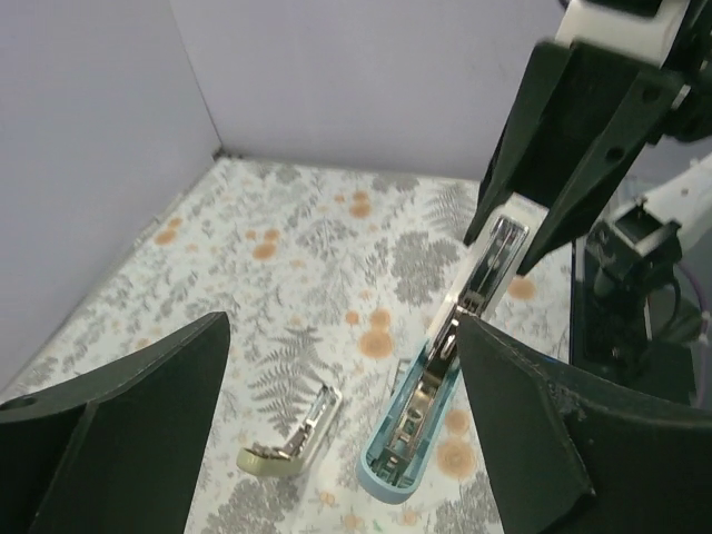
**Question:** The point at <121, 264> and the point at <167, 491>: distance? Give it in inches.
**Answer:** 29.2 in

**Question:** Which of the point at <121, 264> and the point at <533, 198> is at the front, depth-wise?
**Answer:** the point at <533, 198>

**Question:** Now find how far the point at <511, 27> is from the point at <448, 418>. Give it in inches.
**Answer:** 22.1 in

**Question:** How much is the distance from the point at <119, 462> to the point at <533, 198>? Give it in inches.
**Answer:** 11.4 in

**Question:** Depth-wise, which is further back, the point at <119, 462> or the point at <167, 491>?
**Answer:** the point at <167, 491>

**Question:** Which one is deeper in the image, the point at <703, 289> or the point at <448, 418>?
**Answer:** the point at <703, 289>

